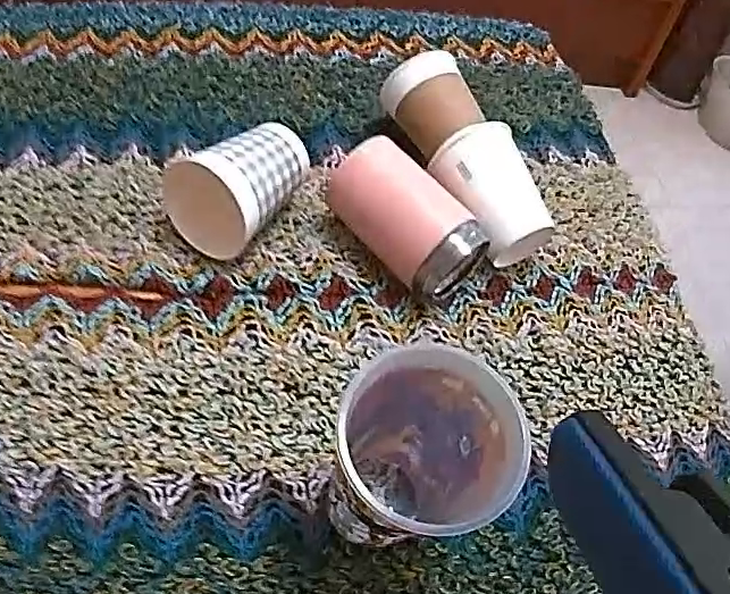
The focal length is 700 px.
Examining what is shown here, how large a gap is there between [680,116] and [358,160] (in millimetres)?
1754

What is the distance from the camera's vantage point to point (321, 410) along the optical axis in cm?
41.8

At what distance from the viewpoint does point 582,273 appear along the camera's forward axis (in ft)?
1.71

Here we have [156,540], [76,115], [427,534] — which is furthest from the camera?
[76,115]

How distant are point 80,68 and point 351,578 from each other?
455mm

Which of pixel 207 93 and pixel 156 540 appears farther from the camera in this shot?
pixel 207 93

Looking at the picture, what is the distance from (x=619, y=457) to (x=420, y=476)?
307mm

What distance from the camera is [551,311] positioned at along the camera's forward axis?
1.636 ft

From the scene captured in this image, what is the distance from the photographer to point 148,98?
20.89 inches

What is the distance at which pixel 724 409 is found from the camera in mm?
478

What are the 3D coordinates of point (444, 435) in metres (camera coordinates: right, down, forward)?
(0.043, 0.074, 0.367)

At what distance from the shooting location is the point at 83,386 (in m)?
0.39

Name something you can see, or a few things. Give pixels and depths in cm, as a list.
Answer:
- cover (55, 371): 39.1 cm
- cup (429, 445): 38.1 cm

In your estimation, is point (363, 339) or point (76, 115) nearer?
point (363, 339)

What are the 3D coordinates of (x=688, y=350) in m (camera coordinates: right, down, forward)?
(0.254, 0.046, 0.504)

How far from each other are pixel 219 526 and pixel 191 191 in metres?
0.21

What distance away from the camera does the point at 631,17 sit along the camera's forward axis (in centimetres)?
162.0

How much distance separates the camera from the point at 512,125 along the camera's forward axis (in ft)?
1.98
